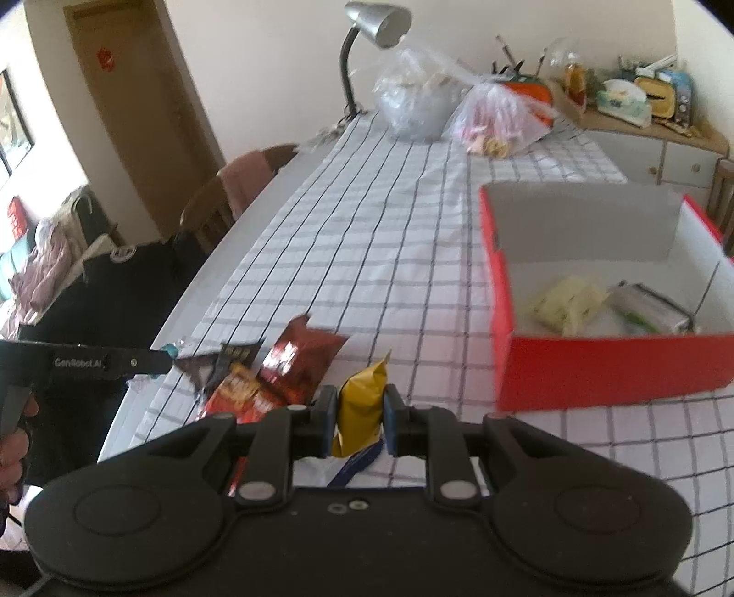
**Has the spot at x=422, y=401 got more than 200 millimeters of space between it and the camera? True or false?**
True

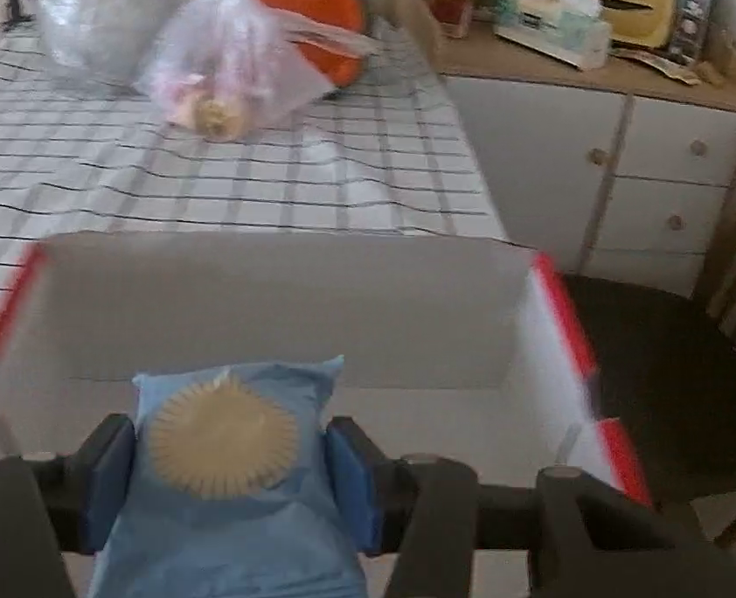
**Has the spot at x=605, y=155 got more than 2300 millimeters of space between it and the camera? True or false?**
False

